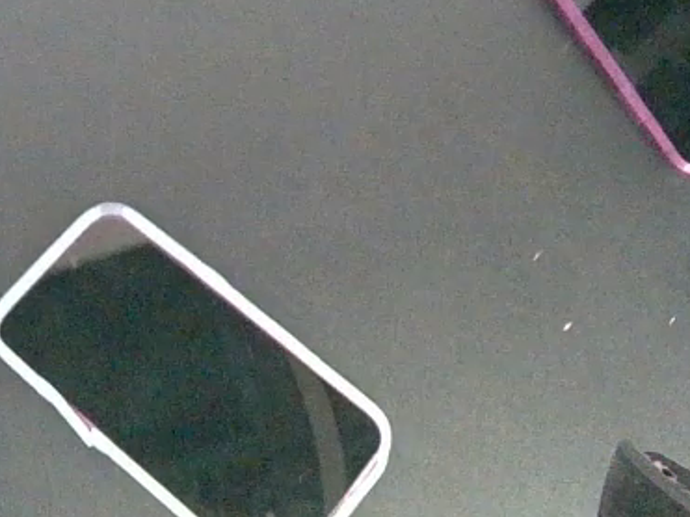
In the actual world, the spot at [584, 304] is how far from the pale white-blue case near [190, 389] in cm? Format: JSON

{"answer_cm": 17.1}

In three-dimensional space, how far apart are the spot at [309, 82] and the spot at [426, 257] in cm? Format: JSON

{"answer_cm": 9.9}

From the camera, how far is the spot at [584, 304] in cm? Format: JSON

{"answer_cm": 32.5}

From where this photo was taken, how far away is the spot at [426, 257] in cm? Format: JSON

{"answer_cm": 32.1}

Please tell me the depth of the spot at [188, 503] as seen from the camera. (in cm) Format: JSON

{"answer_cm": 26.3}

